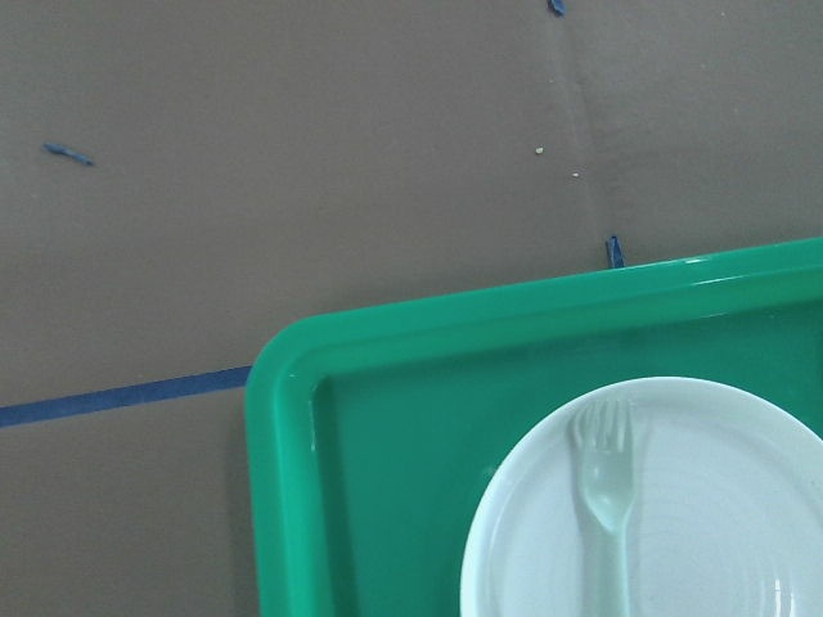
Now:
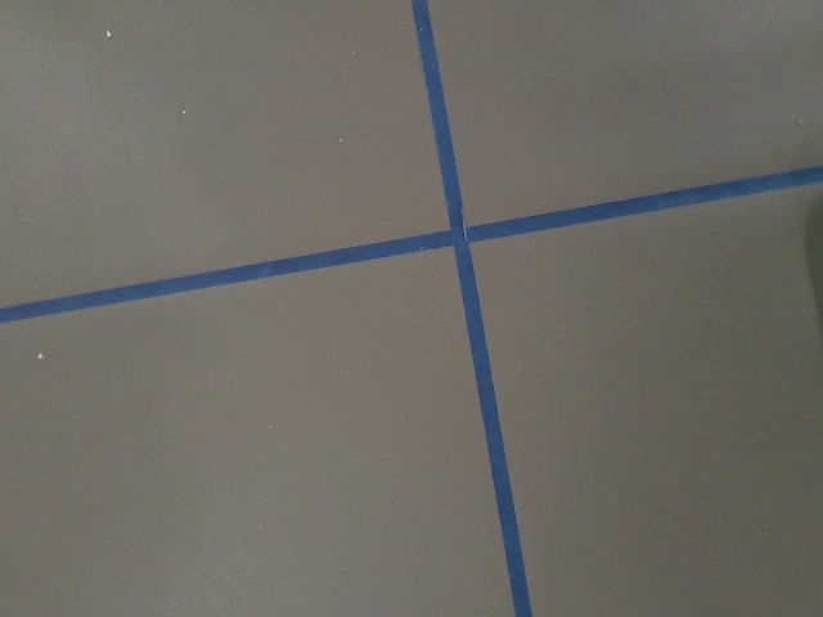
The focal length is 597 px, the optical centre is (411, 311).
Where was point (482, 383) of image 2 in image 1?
out of view
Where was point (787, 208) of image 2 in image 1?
[206, 417]
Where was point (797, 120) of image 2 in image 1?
[229, 311]
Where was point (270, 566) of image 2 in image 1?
out of view
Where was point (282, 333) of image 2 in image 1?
out of view
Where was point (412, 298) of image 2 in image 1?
out of view
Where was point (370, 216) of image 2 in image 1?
out of view
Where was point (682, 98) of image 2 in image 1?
[100, 284]
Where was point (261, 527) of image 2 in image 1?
out of view
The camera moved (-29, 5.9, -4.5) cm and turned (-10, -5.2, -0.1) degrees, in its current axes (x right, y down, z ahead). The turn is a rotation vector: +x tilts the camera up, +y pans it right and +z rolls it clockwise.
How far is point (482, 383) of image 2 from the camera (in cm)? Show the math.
Same point in image 1: out of view, so can't triangulate
Depth by eye ≈ 36.2 cm
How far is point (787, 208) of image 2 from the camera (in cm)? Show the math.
Same point in image 1: (206, 417)
Lens distortion: small
Without the rotation = (206, 417) rotated by (10, 5.2, 0.1) degrees = (268, 310)
Shift in x = 268 − 787 = -519 px
Pixels from centre = 268 − 411 = -143 px
Depth = (focal length × move right − pixels from centre × move ahead) ÷ shift = (597 × (-29) − (-143) × (-4.5)) ÷ (-519) = (-17313 − 643.5) ÷ (-519) = -17956.5 ÷ (-519) = 34.6 cm
